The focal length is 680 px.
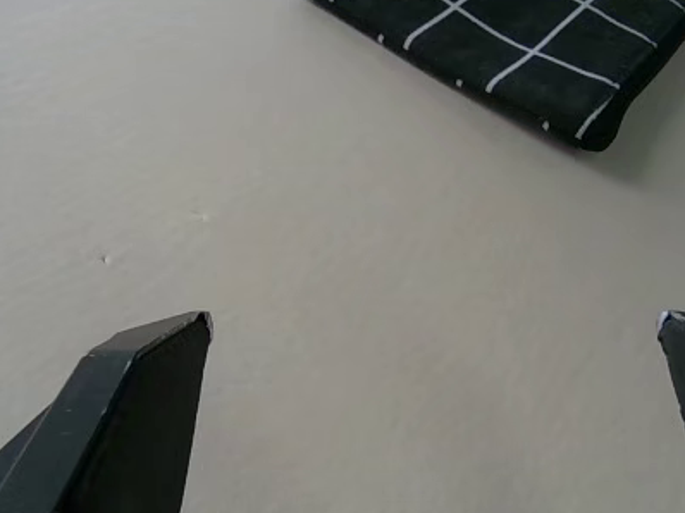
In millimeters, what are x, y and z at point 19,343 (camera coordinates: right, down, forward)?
(-68, 19, 146)

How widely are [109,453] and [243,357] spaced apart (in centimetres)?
8.8

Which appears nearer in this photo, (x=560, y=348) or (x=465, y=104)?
(x=560, y=348)

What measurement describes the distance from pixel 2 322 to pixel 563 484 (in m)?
0.128

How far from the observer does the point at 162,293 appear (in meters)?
0.159

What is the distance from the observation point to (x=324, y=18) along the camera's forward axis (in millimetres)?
230

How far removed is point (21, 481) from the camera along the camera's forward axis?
0.061 metres

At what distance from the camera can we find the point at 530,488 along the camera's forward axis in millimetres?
144

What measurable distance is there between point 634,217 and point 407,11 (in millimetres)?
103

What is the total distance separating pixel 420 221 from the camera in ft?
0.612

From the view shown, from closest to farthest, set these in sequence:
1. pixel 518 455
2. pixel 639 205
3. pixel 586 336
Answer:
pixel 518 455 → pixel 586 336 → pixel 639 205

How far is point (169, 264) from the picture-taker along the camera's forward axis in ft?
0.538

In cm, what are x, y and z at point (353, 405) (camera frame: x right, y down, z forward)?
(0.2, 3.4, 15.1)

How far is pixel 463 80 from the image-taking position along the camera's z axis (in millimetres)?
220

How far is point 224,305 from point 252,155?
0.159 ft

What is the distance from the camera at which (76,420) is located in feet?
0.218

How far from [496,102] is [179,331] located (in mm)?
159

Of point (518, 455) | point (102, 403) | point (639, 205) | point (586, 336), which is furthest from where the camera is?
point (639, 205)

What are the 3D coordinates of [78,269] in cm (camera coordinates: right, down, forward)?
(-6.1, 0.3, 15.9)

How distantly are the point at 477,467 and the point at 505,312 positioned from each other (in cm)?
4.4

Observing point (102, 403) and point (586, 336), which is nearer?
point (102, 403)

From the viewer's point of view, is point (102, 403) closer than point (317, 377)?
Yes

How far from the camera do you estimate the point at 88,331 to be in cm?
15.0
